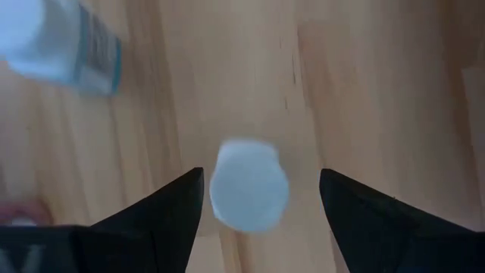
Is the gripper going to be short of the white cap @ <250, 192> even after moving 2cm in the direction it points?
no

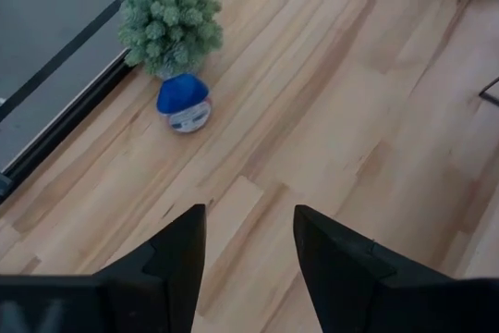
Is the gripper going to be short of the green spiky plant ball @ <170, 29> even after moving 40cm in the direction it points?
no

